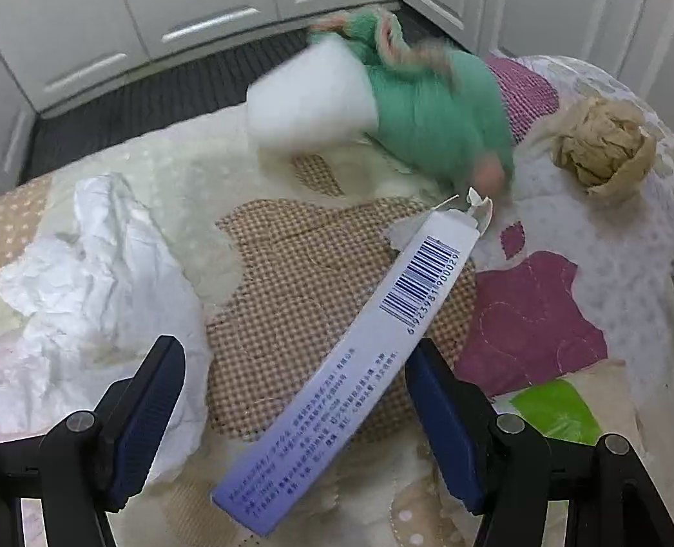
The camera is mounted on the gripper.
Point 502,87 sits 22.0 centimeters from the camera.
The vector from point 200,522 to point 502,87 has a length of 28.0 centimeters.
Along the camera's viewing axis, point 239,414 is 13.7 centimeters out.
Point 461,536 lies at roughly 11.3 centimeters from the camera.
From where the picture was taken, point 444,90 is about 15.1 centimeters away.
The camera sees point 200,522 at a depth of 11.8 centimeters.
